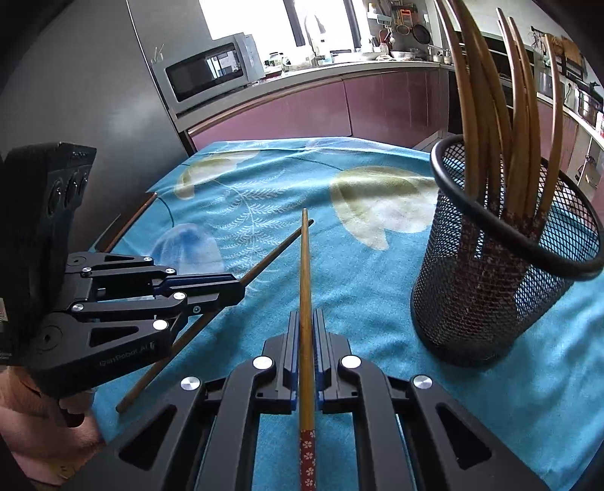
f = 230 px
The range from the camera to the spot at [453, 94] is 131 cm.
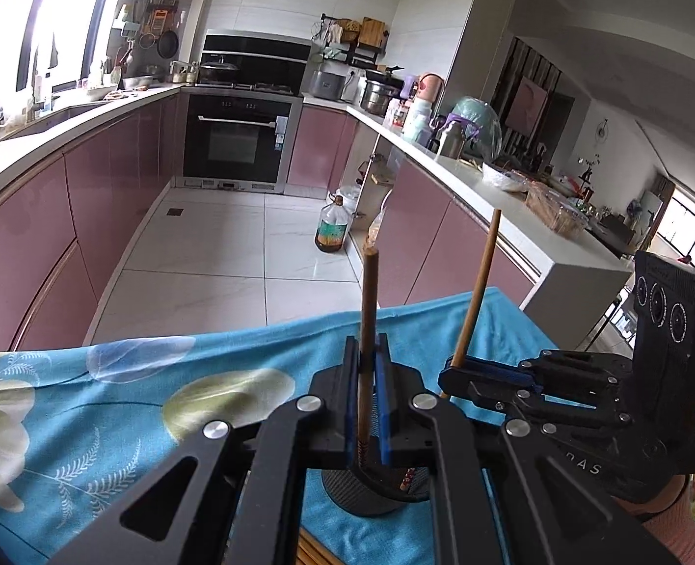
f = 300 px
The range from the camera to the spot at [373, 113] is 176 cm.
